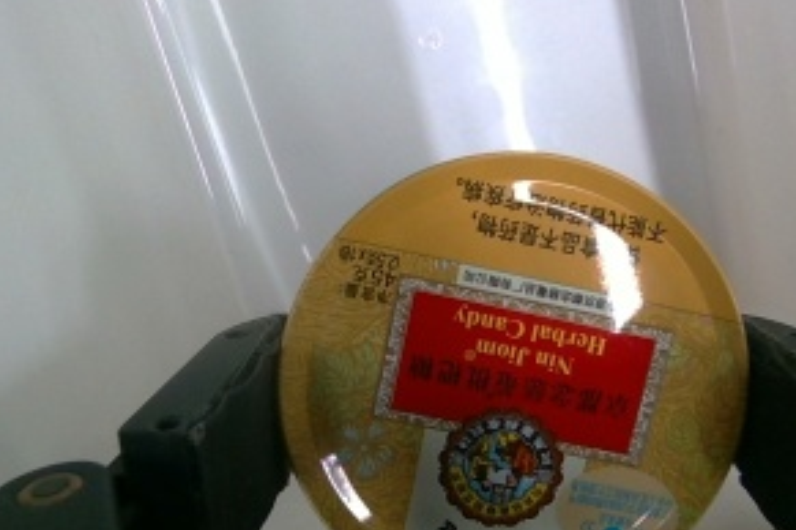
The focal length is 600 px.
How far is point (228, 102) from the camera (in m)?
0.170
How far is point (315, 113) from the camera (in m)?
0.173
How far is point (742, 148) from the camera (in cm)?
18.5
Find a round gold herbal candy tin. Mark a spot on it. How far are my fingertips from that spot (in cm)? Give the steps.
Where the fingertips would meet: at (505, 353), depth ≈ 11.2 cm
Round gold herbal candy tin: at (512, 342), depth ≈ 7.3 cm
Ahead = object depth - fingertip depth = 7.3 - 11.2 = -3.9 cm
Right of the fingertips ≈ -0.2 cm
Down from the fingertips ≈ -0.4 cm
Distance = sqrt(ahead^2 + right^2 + down^2) = sqrt((-3.9)^2 + (-0.2)^2 + (-0.4)^2) = 3.9 cm
